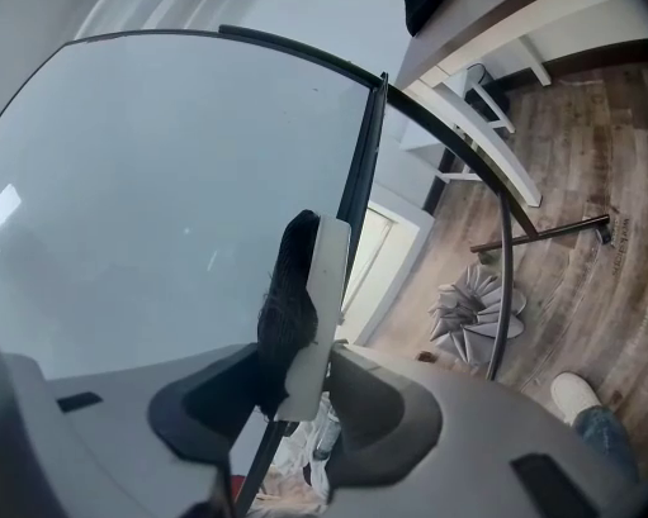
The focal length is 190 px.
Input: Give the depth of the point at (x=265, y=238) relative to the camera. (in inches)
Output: Looks like 7.3 inches.
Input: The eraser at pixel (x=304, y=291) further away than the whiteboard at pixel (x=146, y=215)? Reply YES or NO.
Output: NO
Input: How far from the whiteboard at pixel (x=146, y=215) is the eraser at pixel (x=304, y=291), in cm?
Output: About 19.4 centimetres.
